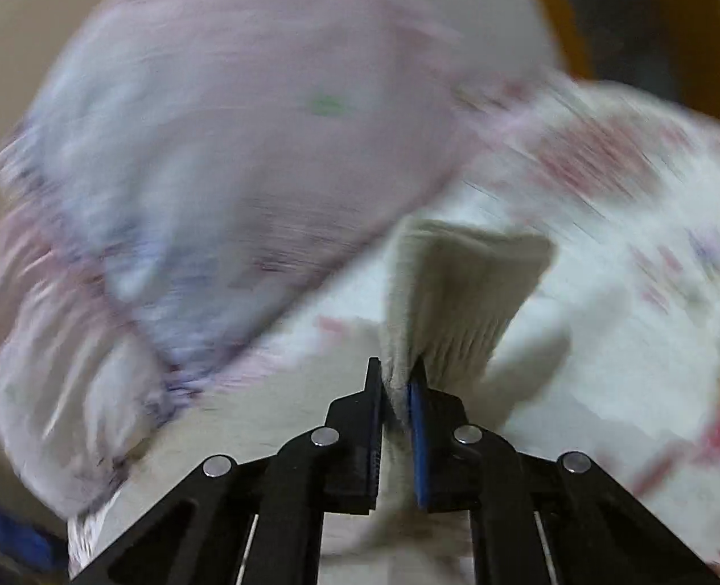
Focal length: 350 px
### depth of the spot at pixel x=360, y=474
6.7 centimeters

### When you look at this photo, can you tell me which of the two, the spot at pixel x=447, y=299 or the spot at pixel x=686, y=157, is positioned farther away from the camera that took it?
the spot at pixel x=686, y=157

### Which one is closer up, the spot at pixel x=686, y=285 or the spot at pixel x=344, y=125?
the spot at pixel x=686, y=285

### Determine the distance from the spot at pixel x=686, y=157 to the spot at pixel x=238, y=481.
32.3 centimeters

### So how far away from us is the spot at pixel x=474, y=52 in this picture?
40.2 centimeters

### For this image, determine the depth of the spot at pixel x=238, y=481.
6.5 centimeters

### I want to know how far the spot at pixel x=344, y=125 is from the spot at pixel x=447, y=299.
23.6 centimeters

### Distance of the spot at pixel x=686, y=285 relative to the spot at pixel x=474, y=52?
44.1 centimeters

